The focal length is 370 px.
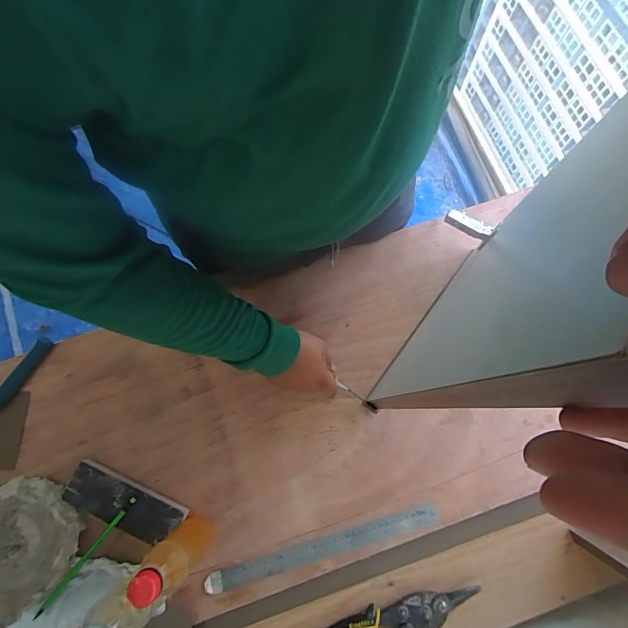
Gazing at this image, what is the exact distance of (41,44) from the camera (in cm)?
13.2

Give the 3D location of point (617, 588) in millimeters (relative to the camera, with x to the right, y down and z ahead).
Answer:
(411, 372, 507)

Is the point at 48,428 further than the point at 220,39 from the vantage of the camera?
Yes

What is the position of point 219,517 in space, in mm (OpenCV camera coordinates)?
(-139, 299, 549)

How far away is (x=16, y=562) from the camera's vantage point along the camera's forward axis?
529 millimetres

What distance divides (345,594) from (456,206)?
128.5 centimetres

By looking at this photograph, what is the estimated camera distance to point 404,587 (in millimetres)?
527

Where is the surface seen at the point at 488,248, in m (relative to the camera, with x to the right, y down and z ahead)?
(0.252, -0.094, 0.539)

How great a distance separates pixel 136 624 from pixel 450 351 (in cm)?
52.2

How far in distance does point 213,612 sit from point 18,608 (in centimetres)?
25.5

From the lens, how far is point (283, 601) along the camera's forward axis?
0.524 meters

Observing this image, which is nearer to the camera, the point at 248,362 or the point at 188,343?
the point at 188,343

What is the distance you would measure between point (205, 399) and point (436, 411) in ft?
1.194

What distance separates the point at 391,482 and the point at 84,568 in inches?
17.71

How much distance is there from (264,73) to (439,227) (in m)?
0.551

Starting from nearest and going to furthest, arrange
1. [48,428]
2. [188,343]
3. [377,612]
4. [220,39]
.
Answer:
[220,39], [188,343], [377,612], [48,428]

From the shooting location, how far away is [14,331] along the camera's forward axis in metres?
1.323

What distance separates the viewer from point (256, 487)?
562mm

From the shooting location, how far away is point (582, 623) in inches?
20.14

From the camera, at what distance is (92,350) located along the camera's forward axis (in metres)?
0.615

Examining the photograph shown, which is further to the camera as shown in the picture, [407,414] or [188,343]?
[407,414]

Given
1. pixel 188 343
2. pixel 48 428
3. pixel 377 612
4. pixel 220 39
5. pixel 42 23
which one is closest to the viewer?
pixel 42 23

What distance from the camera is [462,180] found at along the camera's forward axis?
140.1cm
